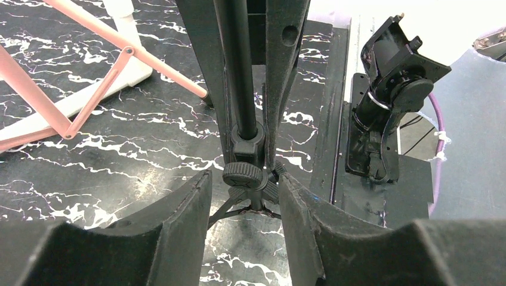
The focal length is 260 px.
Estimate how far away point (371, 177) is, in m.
0.338
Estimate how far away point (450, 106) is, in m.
0.423
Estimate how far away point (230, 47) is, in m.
0.097
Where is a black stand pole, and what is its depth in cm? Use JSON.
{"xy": [234, 11], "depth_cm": 9.0}
